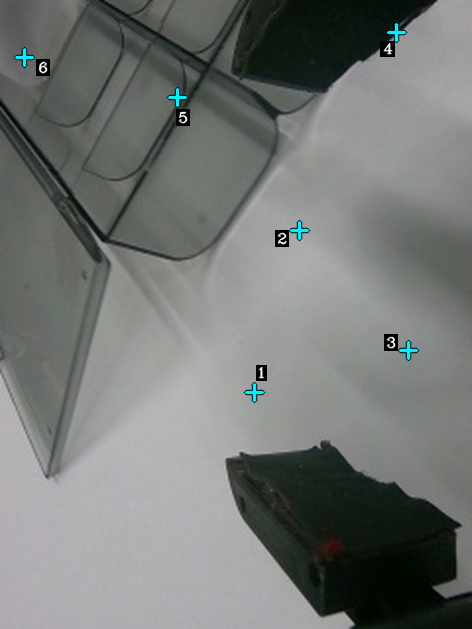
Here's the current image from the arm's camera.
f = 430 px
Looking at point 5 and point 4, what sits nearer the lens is point 4.
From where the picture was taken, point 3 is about 12 centimeters away.
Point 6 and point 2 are 25 centimeters apart.
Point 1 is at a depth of 15 centimeters.
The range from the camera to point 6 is 28 centimeters.
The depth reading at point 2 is 14 centimeters.
